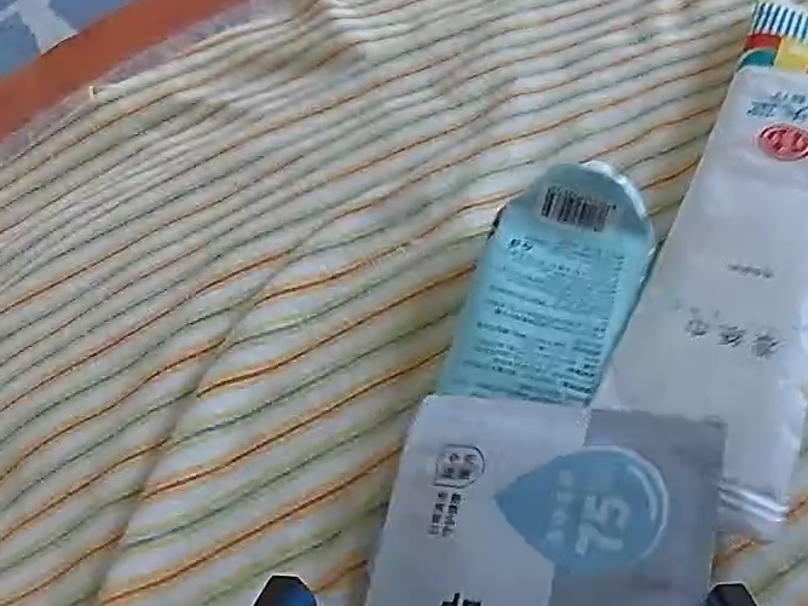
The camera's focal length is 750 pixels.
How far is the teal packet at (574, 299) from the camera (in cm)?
16.4
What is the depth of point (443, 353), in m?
0.16
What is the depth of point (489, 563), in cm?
12.2
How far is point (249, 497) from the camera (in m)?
0.15
